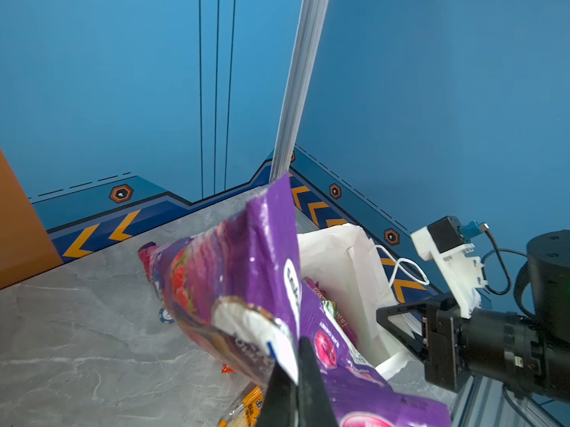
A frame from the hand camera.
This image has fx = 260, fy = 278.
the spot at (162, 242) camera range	25.2 inches
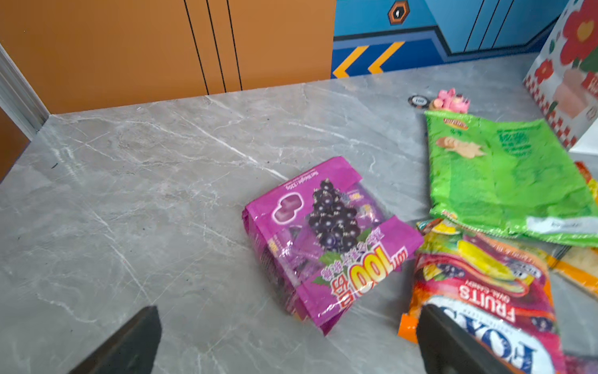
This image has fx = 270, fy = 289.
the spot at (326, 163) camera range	12.5 inches
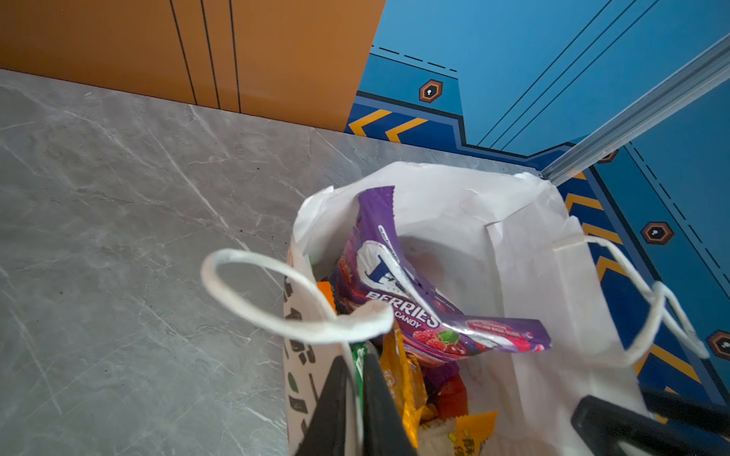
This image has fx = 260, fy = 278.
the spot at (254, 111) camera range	19.1 inches
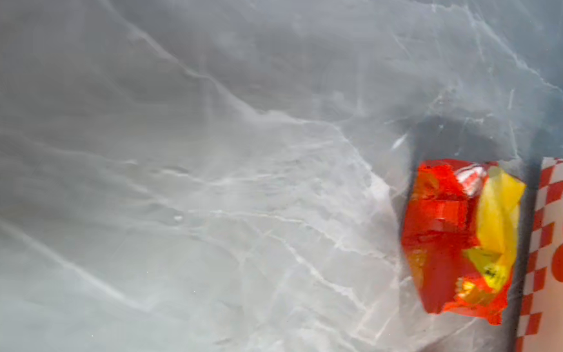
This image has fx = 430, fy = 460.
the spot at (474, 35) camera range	8.8 inches
